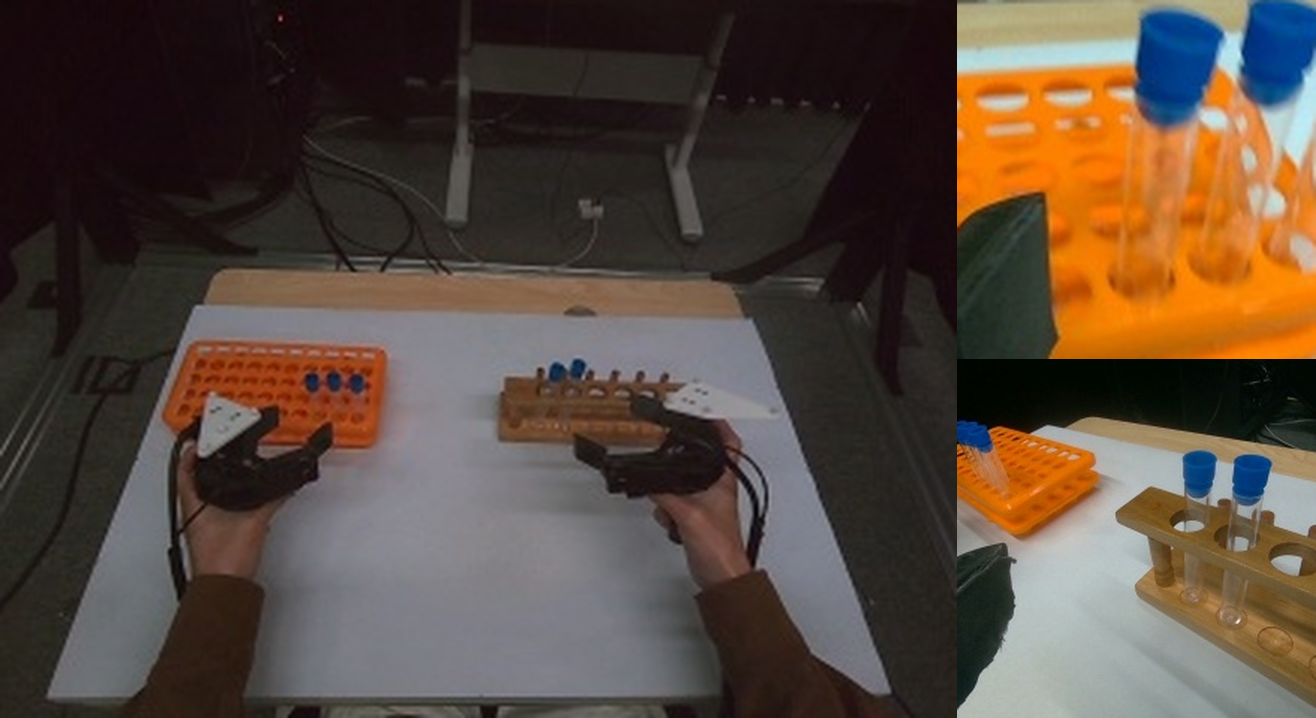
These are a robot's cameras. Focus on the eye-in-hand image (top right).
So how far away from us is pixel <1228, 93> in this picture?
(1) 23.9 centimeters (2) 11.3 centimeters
(1)

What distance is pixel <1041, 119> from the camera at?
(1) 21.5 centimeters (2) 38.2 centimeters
(1)

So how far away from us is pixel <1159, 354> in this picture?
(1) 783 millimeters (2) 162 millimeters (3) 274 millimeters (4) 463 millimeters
(2)

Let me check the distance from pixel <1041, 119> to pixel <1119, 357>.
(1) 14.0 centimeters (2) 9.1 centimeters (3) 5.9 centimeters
(2)

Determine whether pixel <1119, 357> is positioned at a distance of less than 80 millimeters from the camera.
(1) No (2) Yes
(1)

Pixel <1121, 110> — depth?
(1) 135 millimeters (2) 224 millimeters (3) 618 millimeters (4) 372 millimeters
(2)

